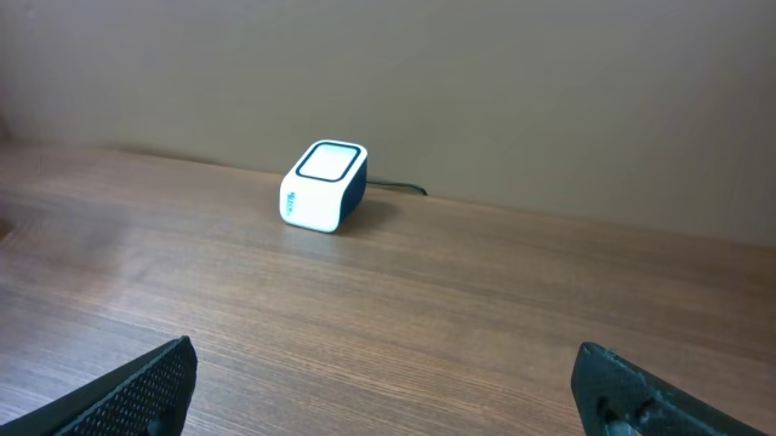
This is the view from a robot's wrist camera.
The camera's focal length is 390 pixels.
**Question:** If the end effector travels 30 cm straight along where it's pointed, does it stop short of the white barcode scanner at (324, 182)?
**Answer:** yes

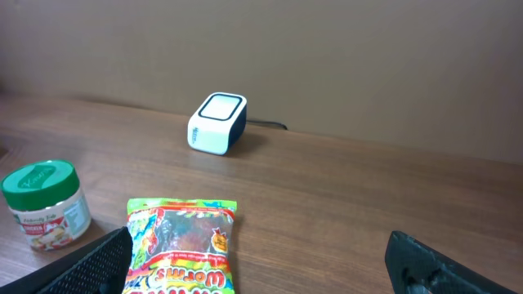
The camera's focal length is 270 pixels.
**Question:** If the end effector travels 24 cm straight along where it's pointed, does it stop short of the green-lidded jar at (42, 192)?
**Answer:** no

